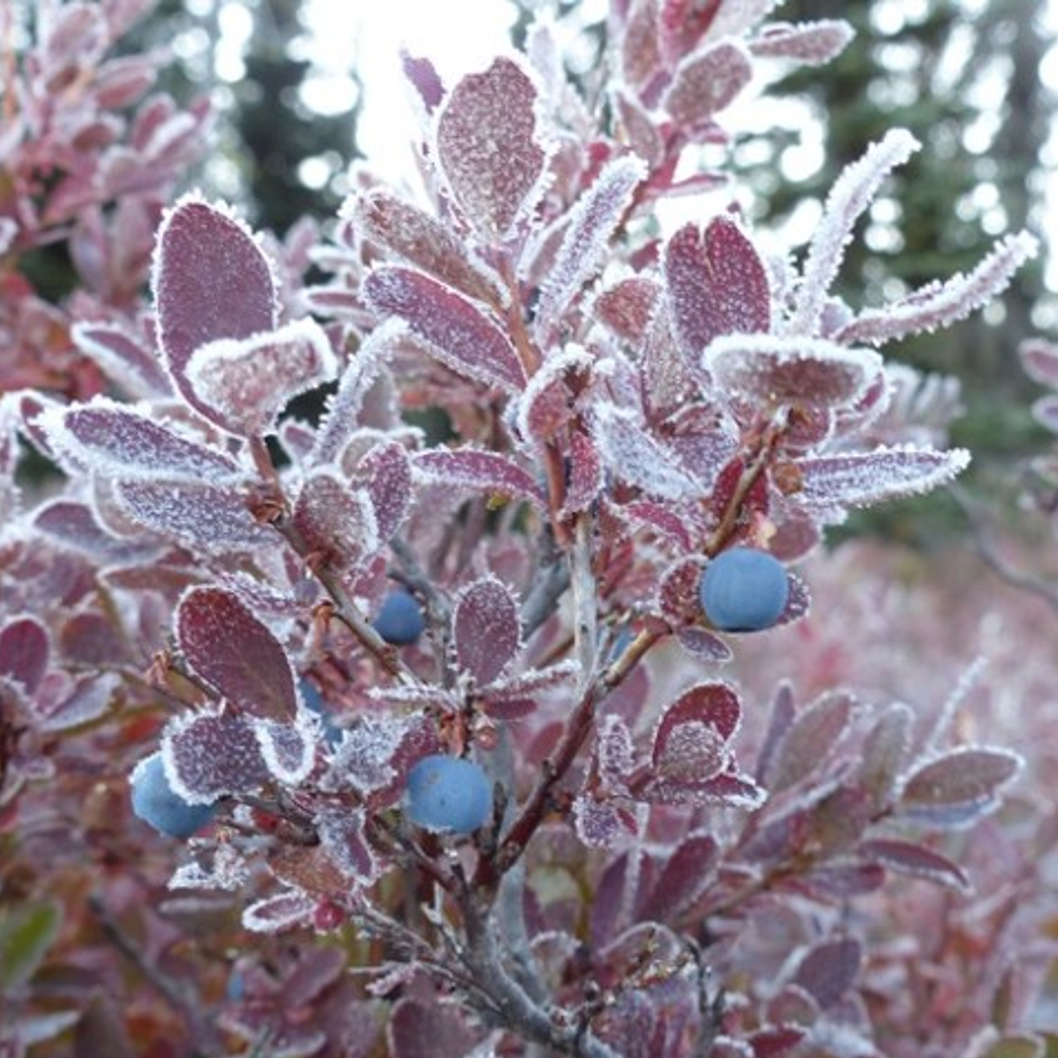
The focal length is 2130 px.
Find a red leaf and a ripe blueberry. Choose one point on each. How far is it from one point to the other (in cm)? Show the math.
Red leaf: pixel (132, 444), depth ~ 19.2 cm
Ripe blueberry: pixel (745, 591), depth ~ 19.2 cm
Difference in the image plane ~ 5.7 cm
Depth difference = 19.2 - 19.2 = 0.0 cm
Total distance = sqrt(difference in the image plane**2 + depth difference**2) = sqrt(5.7**2 + 0.0**2) = 5.7 cm
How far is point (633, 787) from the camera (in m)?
0.209
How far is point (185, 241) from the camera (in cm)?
19.5
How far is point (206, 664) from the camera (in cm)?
20.0
